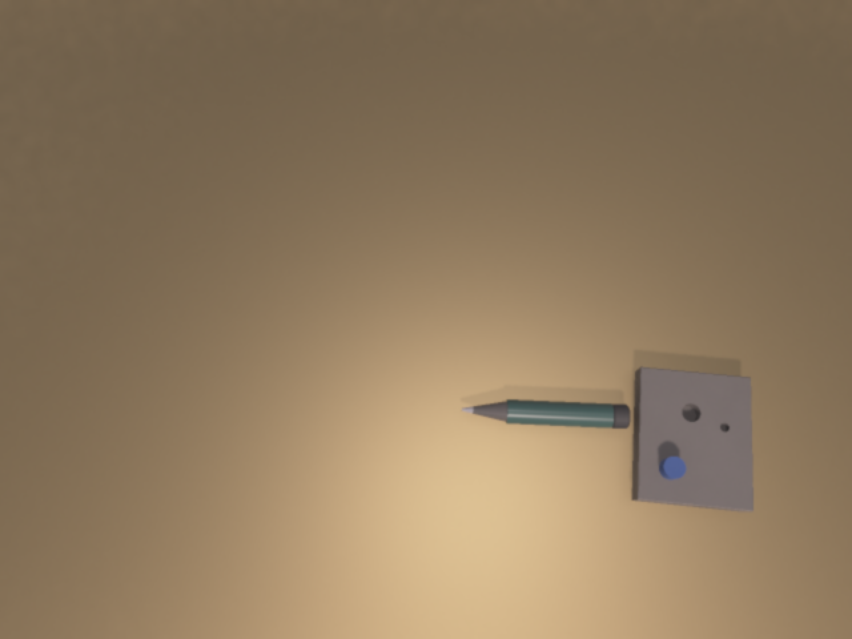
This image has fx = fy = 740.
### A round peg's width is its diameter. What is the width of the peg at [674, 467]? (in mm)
11 millimeters.

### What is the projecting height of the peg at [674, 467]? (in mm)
9 millimeters.

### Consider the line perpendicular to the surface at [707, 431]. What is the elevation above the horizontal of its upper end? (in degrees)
90 degrees.

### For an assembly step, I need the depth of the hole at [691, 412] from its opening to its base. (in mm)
8 millimeters.

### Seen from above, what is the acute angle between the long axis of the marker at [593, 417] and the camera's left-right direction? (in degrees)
3 degrees.

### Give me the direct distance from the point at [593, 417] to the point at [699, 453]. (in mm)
58 millimeters.

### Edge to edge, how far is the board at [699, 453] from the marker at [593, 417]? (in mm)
5 millimeters.

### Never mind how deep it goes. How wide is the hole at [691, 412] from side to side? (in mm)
10 millimeters.

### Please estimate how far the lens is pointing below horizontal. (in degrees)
74 degrees.

